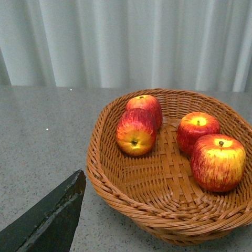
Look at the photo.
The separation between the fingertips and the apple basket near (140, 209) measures 0.102 m.
